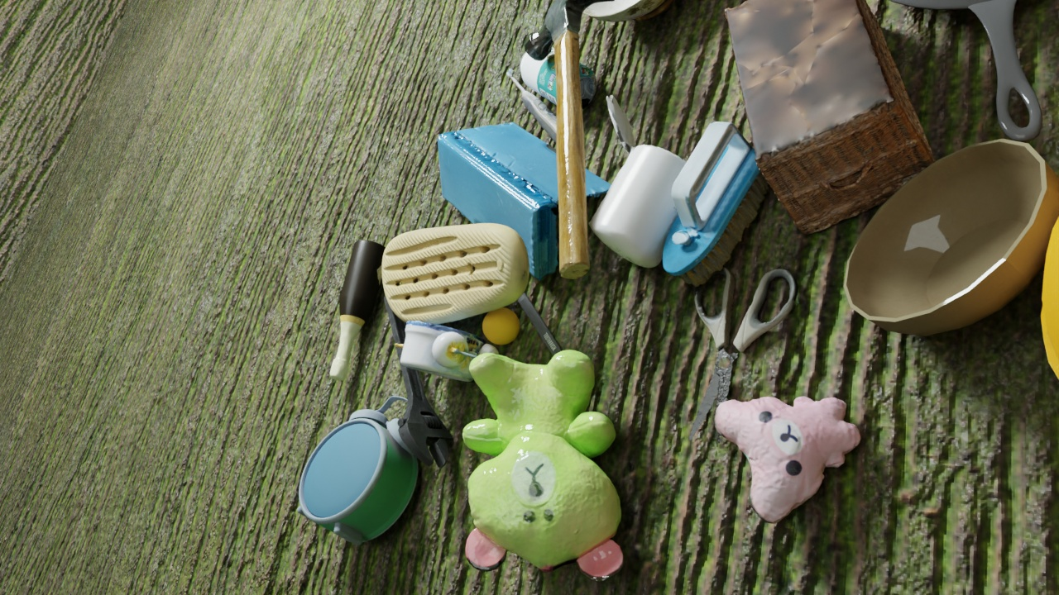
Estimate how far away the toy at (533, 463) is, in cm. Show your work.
Opposite edges: (553, 355), (553, 568)
Physical size across the view ≈ 19.1 cm
Size in pixels = 568 - 355 = 213 px
Focal length ≈ 760 px
Distance from the camera = focal length × physical size / size in pixels = 760 × 19.1 / 213 = 68.2 cm
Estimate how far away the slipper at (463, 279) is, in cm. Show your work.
Opposite edges: (381, 281), (528, 264)
Physical size across the view ≈ 16.6 cm
Size in pixels = √((528 - 381)² + (281 - 264)²) = 148 px
Distance from the camera = focal length × physical size / size in pixels = 760 × 16.6 / 148 = 85.2 cm
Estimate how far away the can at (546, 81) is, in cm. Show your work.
Opposite edges: (519, 63), (594, 94)
Physical size across the view ≈ 9.5 cm
Size in pixels = √((594 - 519)² + (94 - 63)²) = 81 px
Distance from the camera = focal length × physical size / size in pixels = 760 × 9.5 / 81 = 89.1 cm
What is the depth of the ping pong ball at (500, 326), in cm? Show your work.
Opposite edges: (502, 307), (502, 345)
Physical size across the view ≈ 4.1 cm
Size in pixels = 345 - 307 = 38 px
Distance from the camera = focal length × physical size / size in pixels = 760 × 4.1 / 38 = 82.0 cm
